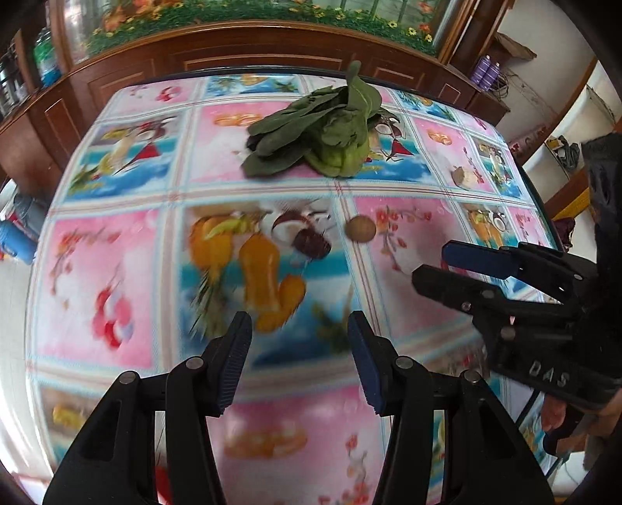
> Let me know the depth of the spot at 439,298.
roughly 11.1 cm
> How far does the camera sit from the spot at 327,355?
roughly 14.7 cm
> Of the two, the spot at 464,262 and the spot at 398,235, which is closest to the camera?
the spot at 464,262
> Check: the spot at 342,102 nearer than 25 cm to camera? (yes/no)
yes
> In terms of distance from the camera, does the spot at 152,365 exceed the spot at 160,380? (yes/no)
yes
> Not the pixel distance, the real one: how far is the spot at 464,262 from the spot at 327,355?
roughly 11.5 cm
